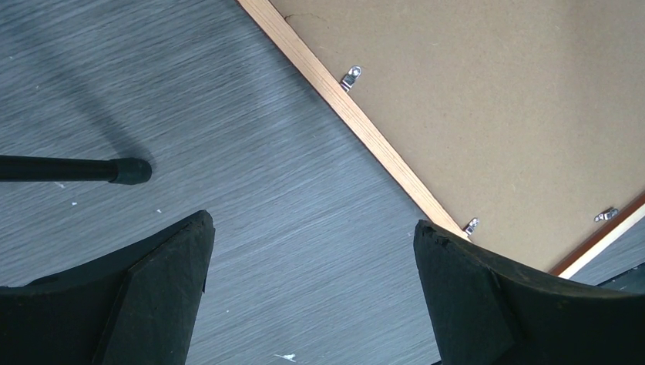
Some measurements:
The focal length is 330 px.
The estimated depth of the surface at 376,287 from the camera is 31.7 cm.
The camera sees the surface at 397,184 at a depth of 28.4 cm.
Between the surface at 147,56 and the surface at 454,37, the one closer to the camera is the surface at 147,56.
